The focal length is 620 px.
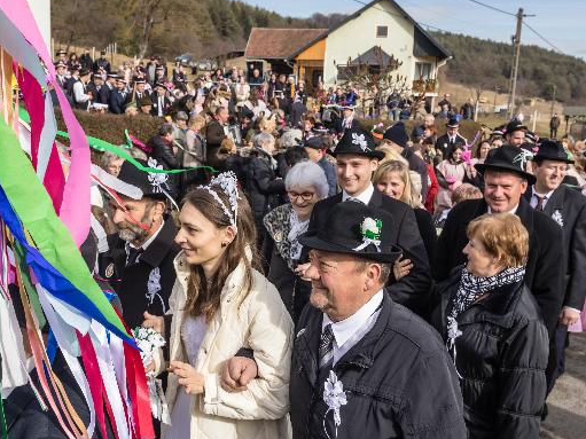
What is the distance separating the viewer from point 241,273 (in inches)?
105

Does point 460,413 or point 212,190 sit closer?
point 460,413

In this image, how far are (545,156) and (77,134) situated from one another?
385 cm

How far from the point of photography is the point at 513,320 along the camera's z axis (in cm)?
289

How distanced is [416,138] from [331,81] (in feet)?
121

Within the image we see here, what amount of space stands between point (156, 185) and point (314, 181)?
118 cm

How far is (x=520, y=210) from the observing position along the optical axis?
4002 millimetres

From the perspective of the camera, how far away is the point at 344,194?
423 centimetres

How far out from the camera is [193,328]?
281 centimetres

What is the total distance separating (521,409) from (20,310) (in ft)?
7.01

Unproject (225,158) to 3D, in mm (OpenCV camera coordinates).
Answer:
(-1047, -938, 9565)

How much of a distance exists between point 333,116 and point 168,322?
17188mm

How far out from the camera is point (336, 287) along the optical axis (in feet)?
7.16

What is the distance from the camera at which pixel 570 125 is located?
40407 mm

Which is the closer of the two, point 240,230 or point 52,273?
point 52,273

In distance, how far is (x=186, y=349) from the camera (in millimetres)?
2848

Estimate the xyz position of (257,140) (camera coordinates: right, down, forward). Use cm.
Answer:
(-49, -108, 849)

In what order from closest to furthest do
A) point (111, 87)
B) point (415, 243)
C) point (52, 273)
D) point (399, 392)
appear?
point (52, 273) < point (399, 392) < point (415, 243) < point (111, 87)

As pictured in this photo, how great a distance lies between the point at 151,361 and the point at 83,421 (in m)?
1.02

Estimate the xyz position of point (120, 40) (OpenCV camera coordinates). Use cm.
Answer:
(-1295, -1347, 4632)

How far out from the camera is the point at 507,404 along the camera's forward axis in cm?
281

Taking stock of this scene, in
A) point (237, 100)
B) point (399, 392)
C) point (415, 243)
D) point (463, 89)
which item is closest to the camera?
point (399, 392)

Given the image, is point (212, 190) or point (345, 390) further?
point (212, 190)
